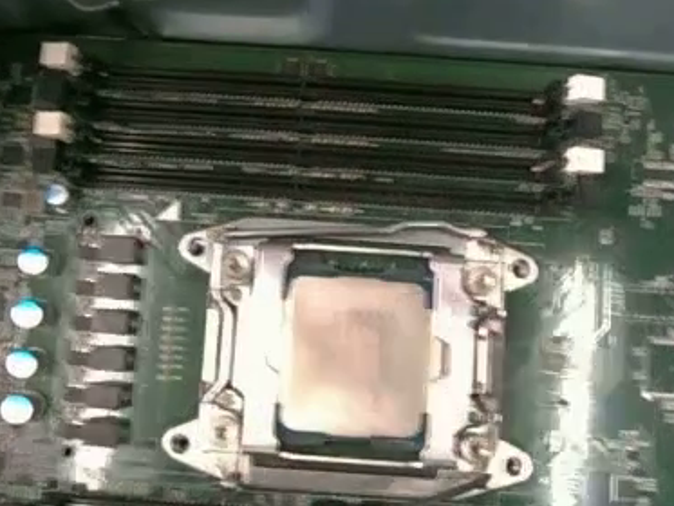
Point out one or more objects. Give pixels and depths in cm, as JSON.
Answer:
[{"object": "cpu cover", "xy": [226, 340], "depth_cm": 19.9}]

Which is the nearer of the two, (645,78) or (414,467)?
(414,467)

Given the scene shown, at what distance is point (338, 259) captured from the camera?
0.679ft

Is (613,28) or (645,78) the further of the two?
(645,78)

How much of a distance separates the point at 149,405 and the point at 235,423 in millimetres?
26

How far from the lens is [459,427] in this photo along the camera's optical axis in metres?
0.198

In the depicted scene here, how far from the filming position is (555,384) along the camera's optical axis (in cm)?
20.7

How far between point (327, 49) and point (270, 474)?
0.413 feet

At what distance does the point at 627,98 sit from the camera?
22.0 cm

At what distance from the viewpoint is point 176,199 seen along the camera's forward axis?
208mm

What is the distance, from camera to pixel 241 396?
0.198 m

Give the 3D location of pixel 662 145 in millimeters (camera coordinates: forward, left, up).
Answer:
(219, -97, 32)

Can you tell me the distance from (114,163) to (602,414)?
6.22 inches

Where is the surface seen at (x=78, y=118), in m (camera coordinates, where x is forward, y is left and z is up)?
(0.200, 0.073, 0.038)

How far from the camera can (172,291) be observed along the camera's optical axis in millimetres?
205

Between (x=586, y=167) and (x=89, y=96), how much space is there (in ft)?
0.460

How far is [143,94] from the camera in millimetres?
210
